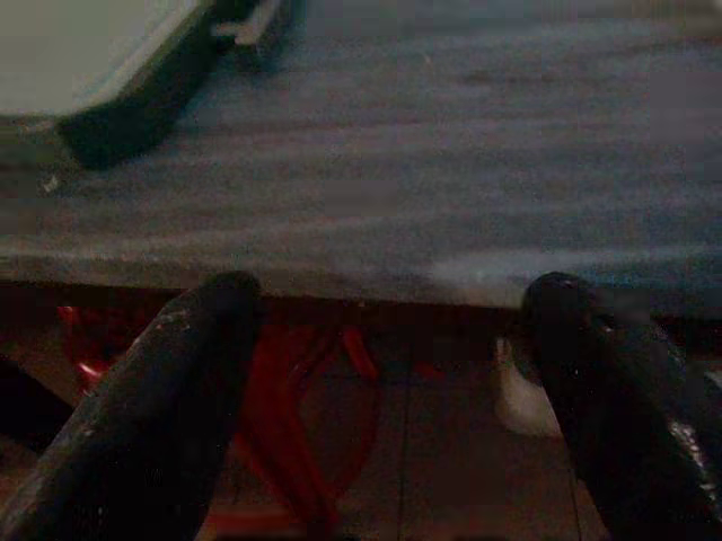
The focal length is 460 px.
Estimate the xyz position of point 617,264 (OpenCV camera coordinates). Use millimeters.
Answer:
(80, -2, 144)

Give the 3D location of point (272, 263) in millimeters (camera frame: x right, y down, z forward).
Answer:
(-32, -2, 156)

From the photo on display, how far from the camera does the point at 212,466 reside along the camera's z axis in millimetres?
73

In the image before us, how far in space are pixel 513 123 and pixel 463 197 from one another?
5.2cm

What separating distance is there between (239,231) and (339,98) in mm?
89

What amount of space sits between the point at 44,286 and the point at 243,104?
0.380 ft

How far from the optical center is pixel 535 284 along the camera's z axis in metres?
0.102

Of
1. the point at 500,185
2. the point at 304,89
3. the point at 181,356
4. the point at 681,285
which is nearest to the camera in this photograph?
the point at 181,356

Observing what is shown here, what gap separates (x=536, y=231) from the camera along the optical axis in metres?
0.155

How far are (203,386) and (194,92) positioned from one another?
19.8cm

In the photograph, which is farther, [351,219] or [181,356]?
[351,219]

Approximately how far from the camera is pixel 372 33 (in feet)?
0.822

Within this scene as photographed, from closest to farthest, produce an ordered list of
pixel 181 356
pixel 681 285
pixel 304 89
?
pixel 181 356, pixel 681 285, pixel 304 89

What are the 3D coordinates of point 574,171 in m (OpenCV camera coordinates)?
(0.080, -0.037, 0.173)

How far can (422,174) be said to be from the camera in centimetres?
17.8

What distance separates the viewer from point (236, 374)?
0.082 metres

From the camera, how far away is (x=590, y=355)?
0.074 metres

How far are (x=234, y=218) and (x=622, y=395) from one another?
0.459 ft

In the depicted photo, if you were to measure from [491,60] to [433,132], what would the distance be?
66 mm

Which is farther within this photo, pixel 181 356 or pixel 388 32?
pixel 388 32

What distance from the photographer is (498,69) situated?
0.221m

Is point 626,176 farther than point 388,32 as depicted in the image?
No

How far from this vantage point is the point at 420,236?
0.518ft
